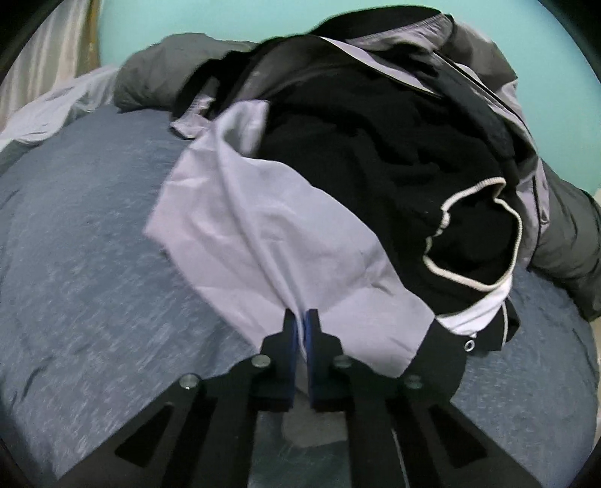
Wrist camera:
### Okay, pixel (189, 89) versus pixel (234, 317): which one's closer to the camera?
pixel (234, 317)

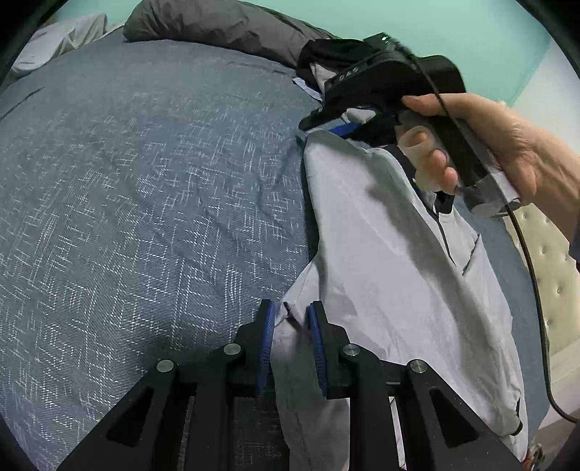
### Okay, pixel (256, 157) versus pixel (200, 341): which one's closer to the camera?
pixel (200, 341)

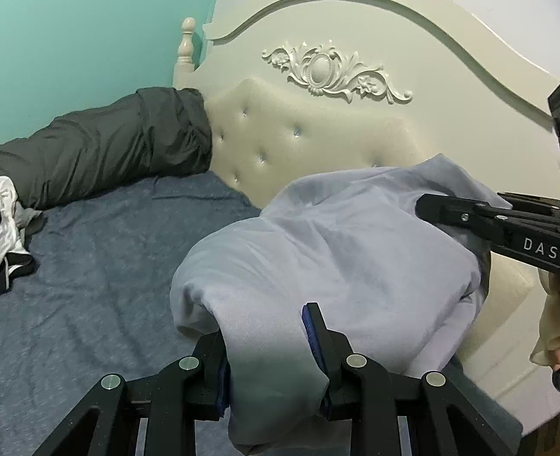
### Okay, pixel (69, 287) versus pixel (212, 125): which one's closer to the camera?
pixel (69, 287)

